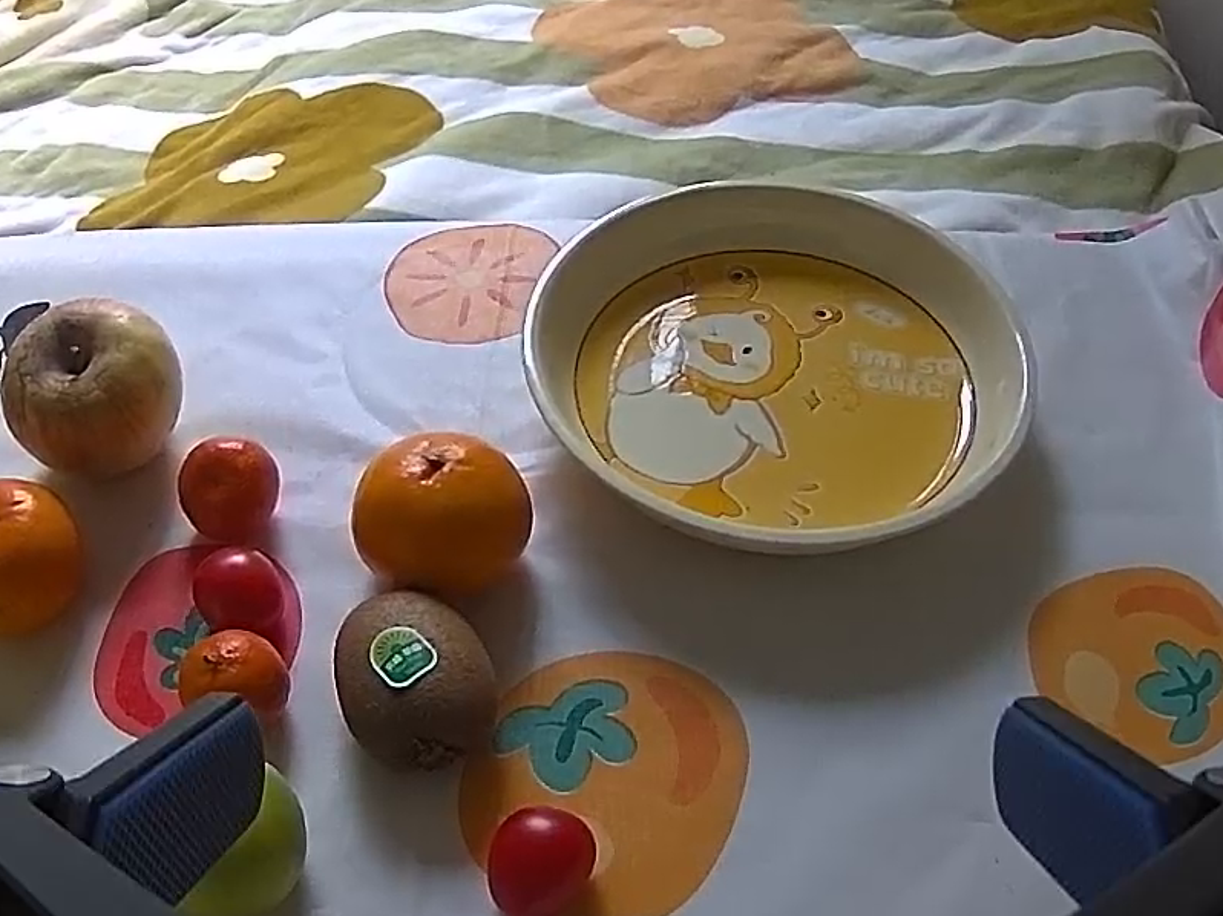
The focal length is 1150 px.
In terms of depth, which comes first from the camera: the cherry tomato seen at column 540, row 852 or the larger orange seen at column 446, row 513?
Closer: the cherry tomato
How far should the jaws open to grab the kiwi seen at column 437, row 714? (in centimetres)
4.9 cm or so.
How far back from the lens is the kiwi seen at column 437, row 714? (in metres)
It's about 0.333 m away.
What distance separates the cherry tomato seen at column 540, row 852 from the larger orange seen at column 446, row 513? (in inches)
Just about 4.5 in.
